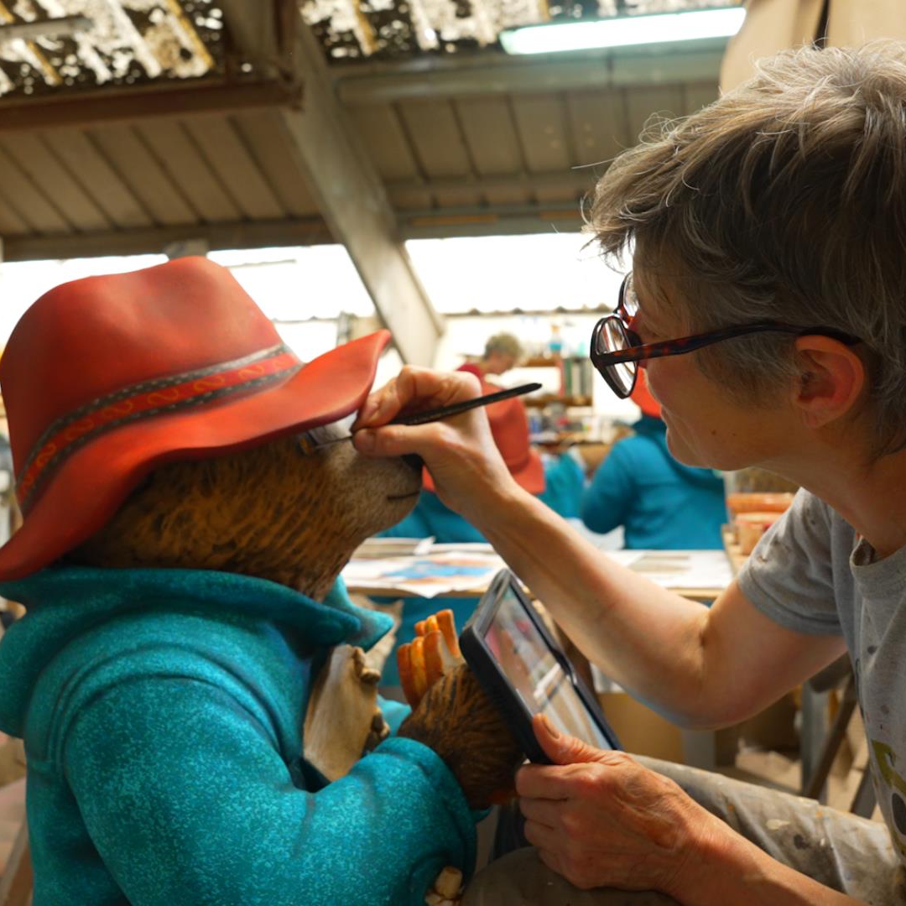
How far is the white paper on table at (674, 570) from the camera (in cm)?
286.3
